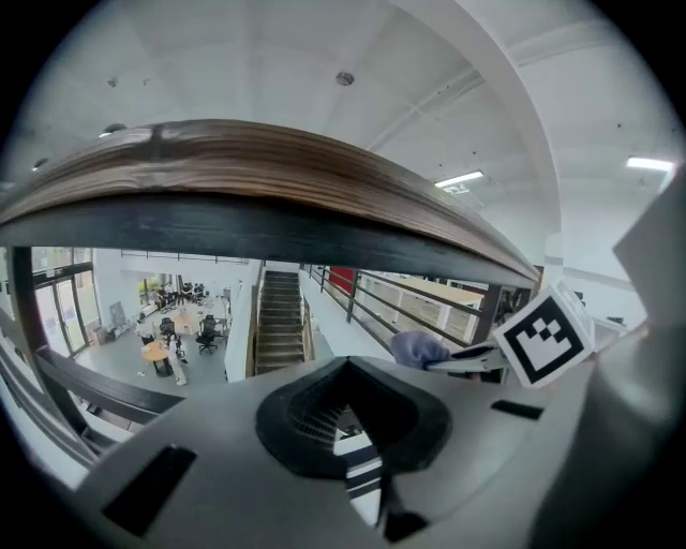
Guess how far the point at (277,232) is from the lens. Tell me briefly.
Relative to the camera, the point at (277,232) sits at a depth of 202 mm.
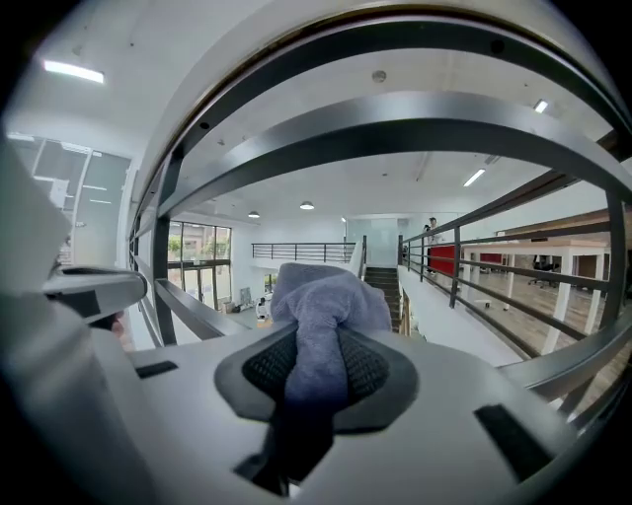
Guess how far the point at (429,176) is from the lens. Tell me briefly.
Relative to the camera, the point at (429,176) sits at a depth of 4559 mm.
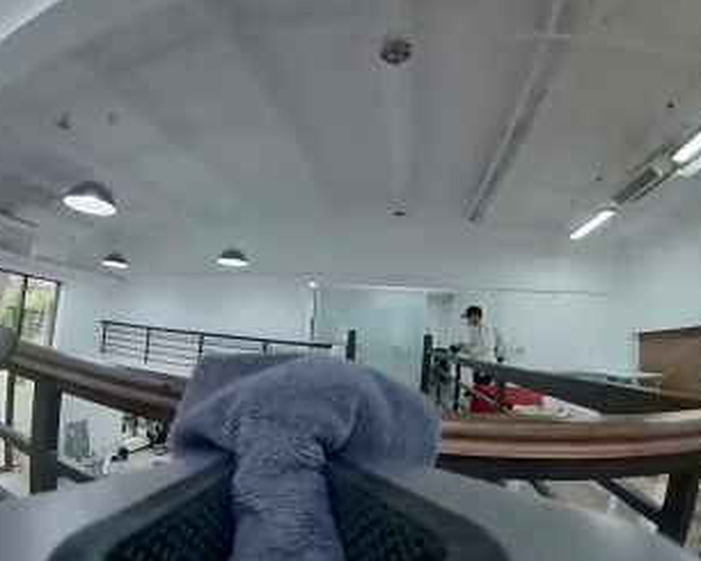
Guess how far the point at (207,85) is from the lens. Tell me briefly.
Relative to the camera, the point at (207,85) sits at a depth of 3402 mm.
